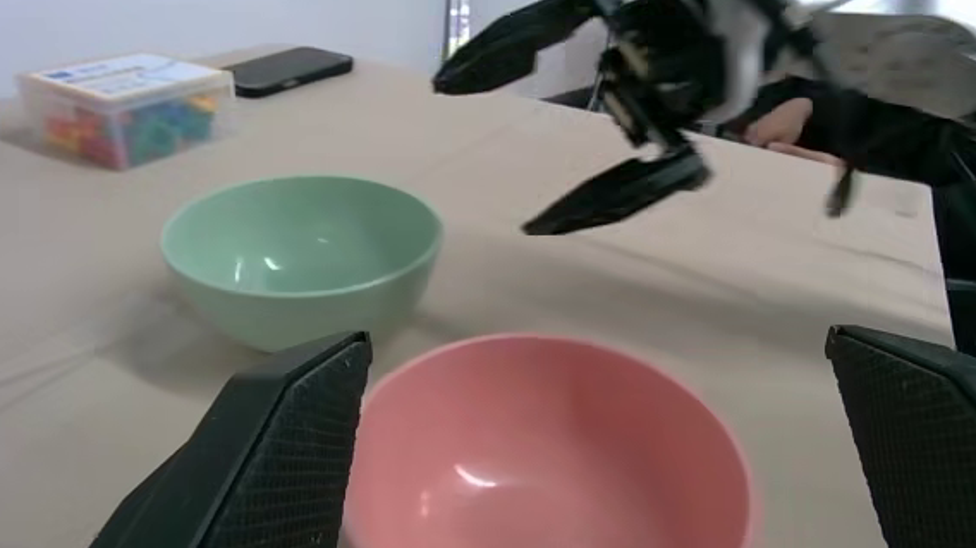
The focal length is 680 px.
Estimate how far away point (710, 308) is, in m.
0.42
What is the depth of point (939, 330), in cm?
42.4
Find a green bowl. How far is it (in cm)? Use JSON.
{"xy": [296, 249], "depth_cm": 40.0}
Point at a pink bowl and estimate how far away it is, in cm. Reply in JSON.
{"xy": [547, 497], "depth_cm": 27.6}
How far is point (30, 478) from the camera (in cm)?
26.8
